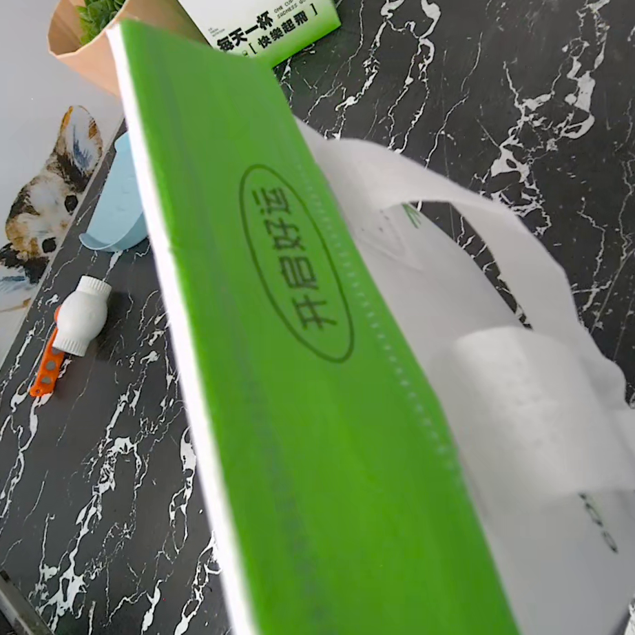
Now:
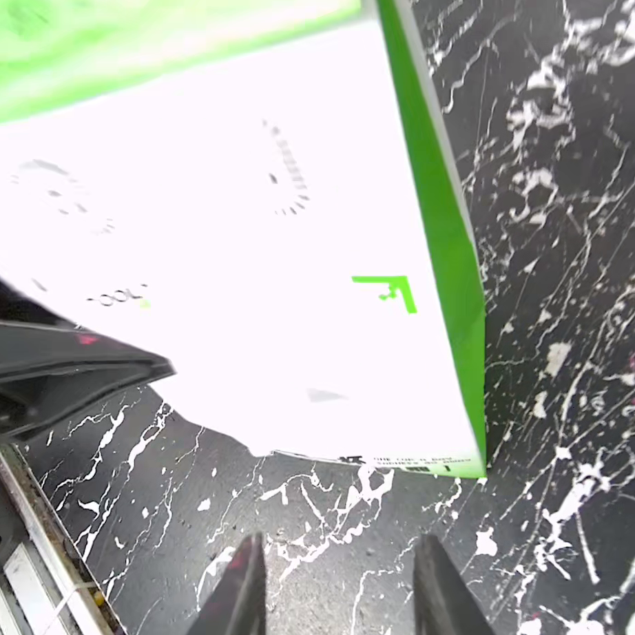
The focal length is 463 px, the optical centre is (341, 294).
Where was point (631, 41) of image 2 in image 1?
[585, 112]
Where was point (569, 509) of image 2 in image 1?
out of view
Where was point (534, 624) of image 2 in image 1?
out of view
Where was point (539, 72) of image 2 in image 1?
[500, 158]
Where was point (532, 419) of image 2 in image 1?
hidden
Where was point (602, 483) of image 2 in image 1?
out of view
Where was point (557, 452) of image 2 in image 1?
hidden
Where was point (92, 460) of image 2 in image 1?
out of view
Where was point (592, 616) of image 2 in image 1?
out of view
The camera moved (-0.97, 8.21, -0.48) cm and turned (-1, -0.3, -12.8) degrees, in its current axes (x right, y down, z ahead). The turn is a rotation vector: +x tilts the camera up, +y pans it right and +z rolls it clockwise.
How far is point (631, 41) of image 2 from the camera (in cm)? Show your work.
Same point in image 1: (585, 112)
Lens distortion: small, but non-square pixels can throw off triangulation
Depth by eye ≈ 32.3 cm
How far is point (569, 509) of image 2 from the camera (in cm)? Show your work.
Same point in image 1: out of view, so can't triangulate
Depth by eye ≈ 23.4 cm
